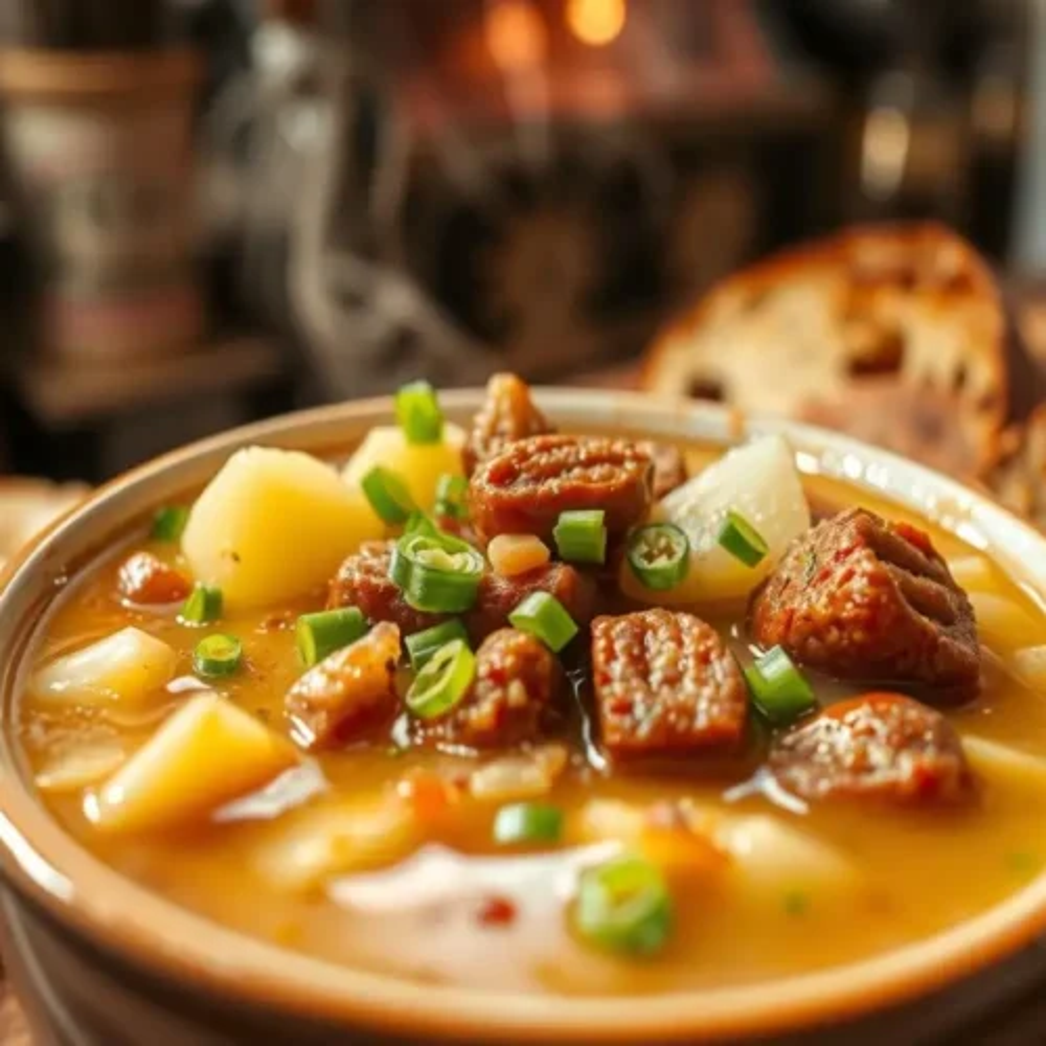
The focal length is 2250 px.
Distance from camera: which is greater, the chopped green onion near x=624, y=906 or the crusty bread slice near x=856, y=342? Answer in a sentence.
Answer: For the chopped green onion near x=624, y=906 versus the crusty bread slice near x=856, y=342, the deeper object is the crusty bread slice.
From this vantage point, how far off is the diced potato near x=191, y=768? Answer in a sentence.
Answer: The range from the camera to the diced potato near x=191, y=768 is 27.2cm.
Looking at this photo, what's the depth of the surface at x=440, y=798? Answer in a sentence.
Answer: The camera depth at the surface at x=440, y=798 is 27.2cm.
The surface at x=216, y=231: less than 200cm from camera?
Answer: Yes.
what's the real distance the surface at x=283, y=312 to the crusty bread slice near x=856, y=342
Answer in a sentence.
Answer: Taking depth into account, the surface at x=283, y=312 and the crusty bread slice near x=856, y=342 are 20.0cm apart.
